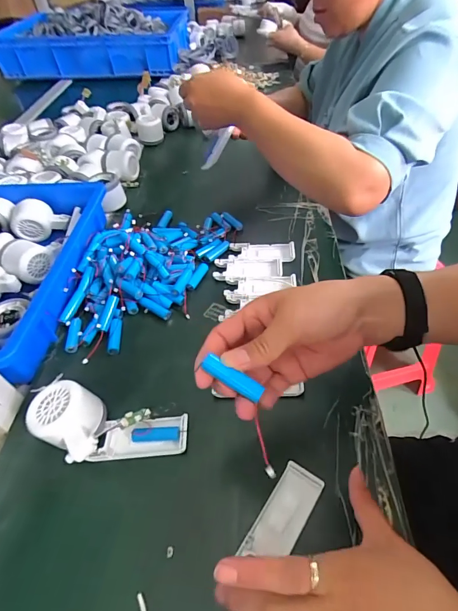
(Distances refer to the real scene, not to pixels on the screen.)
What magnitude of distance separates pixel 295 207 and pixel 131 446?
49.2cm

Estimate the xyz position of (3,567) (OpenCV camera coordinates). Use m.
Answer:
(-0.192, 0.223, 0.333)

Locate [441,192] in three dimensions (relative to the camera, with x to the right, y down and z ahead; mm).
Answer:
(398, -211, 634)

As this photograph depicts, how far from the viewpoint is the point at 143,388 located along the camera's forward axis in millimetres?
438

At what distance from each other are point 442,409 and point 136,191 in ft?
4.068

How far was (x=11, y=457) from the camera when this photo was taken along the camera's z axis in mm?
398

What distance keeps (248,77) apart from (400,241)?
0.864 m

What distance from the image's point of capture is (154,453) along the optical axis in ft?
1.274

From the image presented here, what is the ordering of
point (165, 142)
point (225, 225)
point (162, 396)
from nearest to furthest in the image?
point (162, 396), point (225, 225), point (165, 142)

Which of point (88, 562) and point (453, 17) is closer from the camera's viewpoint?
point (88, 562)

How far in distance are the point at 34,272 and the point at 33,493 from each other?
0.312m

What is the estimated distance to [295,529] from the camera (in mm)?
322

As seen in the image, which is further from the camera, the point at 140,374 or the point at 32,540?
the point at 140,374

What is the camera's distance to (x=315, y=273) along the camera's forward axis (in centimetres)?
54.3

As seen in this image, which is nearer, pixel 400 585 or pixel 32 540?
pixel 400 585

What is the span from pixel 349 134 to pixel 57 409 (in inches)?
18.93

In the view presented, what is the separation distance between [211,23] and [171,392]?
73.39 inches

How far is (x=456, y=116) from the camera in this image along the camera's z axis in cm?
53.7

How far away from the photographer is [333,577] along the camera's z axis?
0.249 metres

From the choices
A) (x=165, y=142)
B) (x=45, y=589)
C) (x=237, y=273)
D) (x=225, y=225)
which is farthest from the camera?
(x=165, y=142)

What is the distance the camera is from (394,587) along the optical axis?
9.37 inches

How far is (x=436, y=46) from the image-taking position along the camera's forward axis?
0.441 m

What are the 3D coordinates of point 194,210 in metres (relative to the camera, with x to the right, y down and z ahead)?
(-0.069, -0.198, 0.749)
